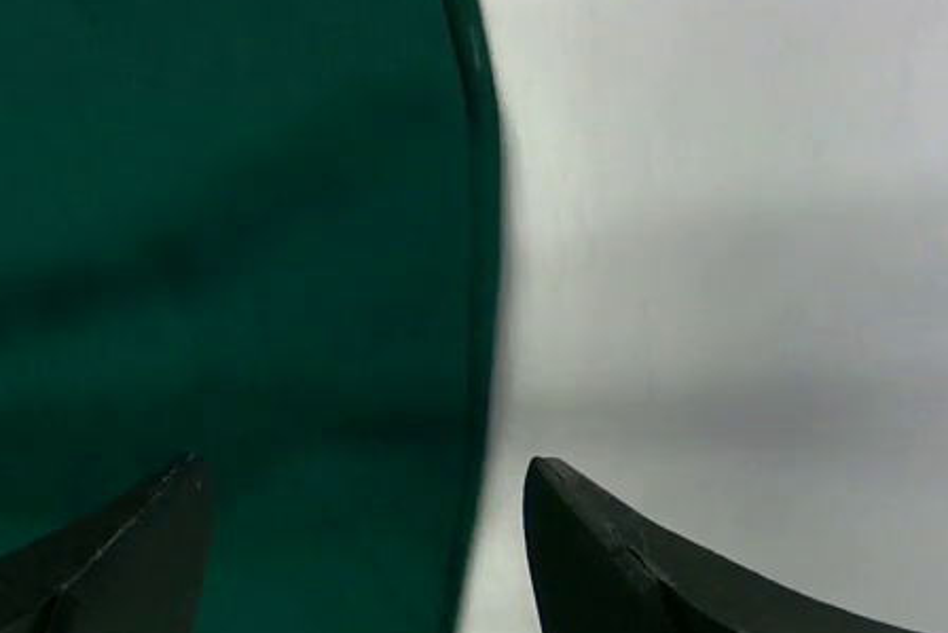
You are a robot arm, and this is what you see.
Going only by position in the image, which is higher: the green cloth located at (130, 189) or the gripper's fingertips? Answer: The green cloth located at (130, 189)
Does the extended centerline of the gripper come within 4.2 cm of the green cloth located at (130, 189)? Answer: No
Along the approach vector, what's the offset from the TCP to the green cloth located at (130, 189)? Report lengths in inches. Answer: 4.2 in
